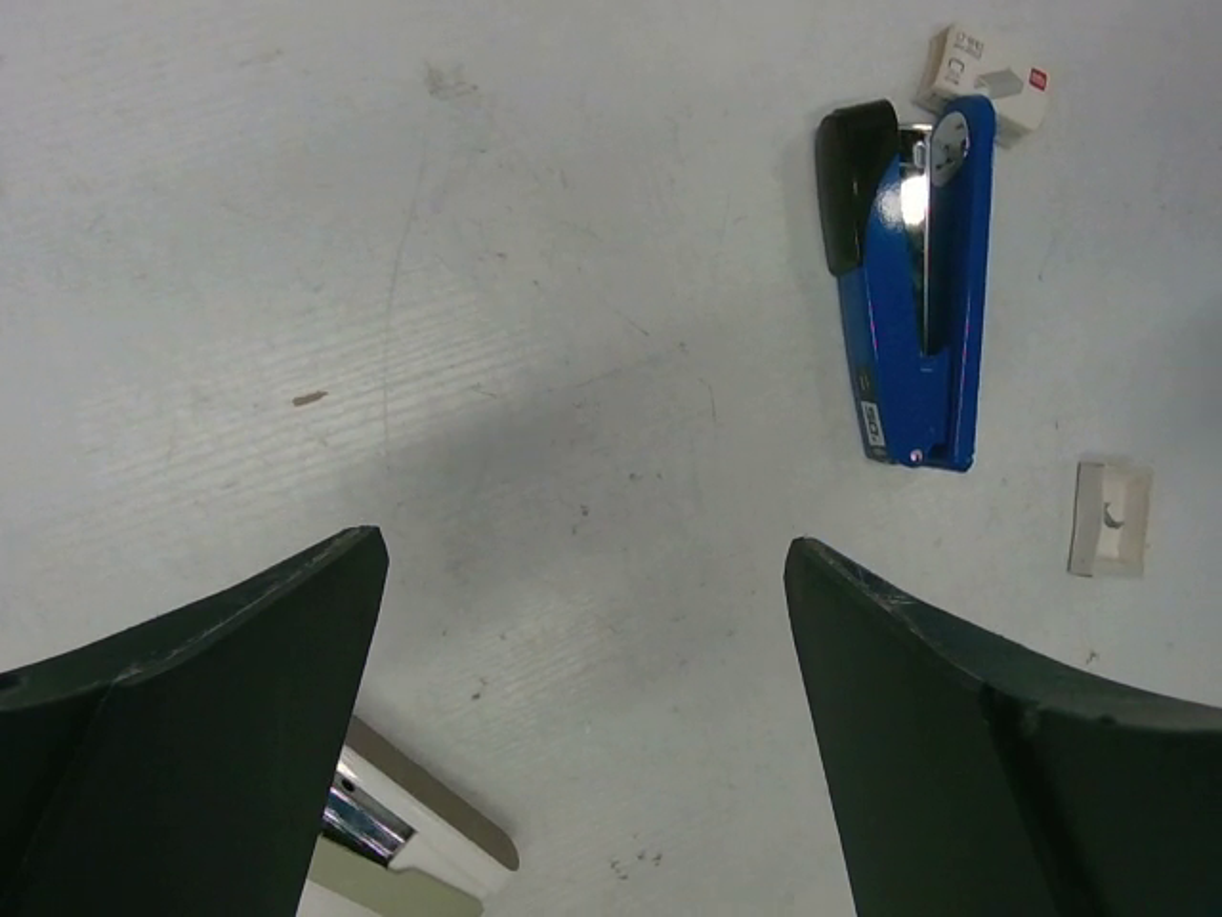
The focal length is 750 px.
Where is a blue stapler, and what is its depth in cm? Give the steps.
Position in the image: (905, 190)
Endpoints: (884, 460), (906, 126)
Size in the image = √((906 − 884)² + (460 − 126)²) = 335 px
True size ≈ 13.3 cm
Distance = focal length × true size ÷ size in the image = 750 × 13.3 ÷ 335 = 29.8 cm
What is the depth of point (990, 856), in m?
0.070
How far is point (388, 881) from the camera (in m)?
0.267
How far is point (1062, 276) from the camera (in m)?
0.344
